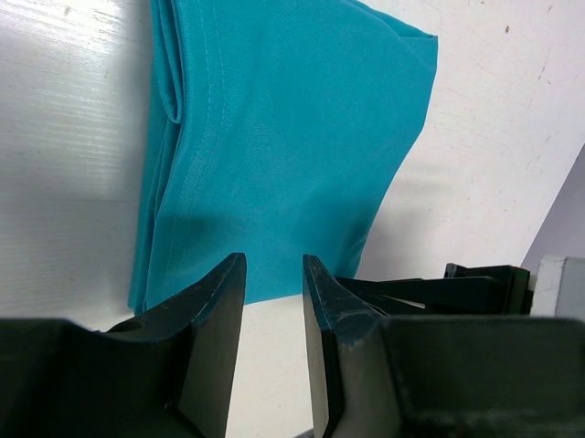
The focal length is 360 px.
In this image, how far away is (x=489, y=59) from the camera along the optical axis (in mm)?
332

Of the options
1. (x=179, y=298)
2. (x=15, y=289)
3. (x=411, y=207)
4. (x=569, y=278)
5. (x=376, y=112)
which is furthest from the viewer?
(x=411, y=207)

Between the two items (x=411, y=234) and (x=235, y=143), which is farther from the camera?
(x=411, y=234)

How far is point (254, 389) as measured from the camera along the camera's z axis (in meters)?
0.339

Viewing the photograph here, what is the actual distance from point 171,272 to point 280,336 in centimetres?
15.8

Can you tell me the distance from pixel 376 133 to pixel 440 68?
109 millimetres

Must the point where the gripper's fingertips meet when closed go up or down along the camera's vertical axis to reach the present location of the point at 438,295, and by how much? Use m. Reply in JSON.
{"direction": "down", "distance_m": 0.031}

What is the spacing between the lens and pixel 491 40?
321mm

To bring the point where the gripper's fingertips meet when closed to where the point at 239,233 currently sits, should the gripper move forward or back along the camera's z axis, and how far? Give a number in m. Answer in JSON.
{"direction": "forward", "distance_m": 0.063}

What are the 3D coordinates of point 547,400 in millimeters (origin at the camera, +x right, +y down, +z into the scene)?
(22, 15, 30)

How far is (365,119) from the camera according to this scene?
233 mm

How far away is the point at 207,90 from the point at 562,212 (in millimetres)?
756

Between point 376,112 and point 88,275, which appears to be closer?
point 88,275

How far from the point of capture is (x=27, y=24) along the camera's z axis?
0.142 m

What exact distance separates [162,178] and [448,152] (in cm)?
29.5

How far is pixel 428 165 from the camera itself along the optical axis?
347mm

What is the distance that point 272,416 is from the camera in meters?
0.380

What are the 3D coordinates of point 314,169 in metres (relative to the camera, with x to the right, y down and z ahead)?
(0.018, -0.034, 0.227)

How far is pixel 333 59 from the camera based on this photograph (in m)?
0.201

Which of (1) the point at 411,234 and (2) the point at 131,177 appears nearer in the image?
(2) the point at 131,177

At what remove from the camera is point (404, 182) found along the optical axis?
1.102 ft

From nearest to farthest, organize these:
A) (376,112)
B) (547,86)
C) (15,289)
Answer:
(15,289) < (376,112) < (547,86)

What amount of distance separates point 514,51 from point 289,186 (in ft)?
0.974

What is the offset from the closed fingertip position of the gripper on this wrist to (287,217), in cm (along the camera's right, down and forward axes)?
(0.7, -2.0, 8.5)

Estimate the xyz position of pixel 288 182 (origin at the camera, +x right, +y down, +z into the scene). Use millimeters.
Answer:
(2, -24, 219)

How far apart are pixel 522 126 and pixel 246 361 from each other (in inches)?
16.35

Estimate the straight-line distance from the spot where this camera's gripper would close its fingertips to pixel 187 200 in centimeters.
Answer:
5.9
